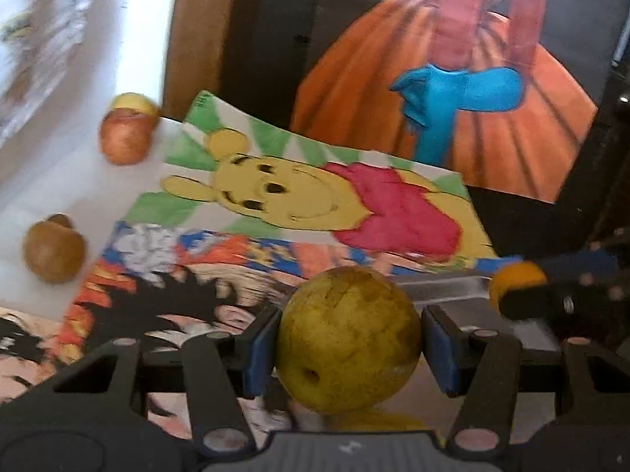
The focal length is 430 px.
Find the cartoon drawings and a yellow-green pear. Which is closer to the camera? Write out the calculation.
Cartoon drawings: at (290, 193), depth ≈ 45.5 cm
Yellow-green pear: at (348, 340), depth ≈ 12.1 cm
Compare the depths: 12.1 < 45.5
Closer to the camera: yellow-green pear
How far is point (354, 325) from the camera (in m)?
0.123
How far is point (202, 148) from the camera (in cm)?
47.2
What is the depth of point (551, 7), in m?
0.663
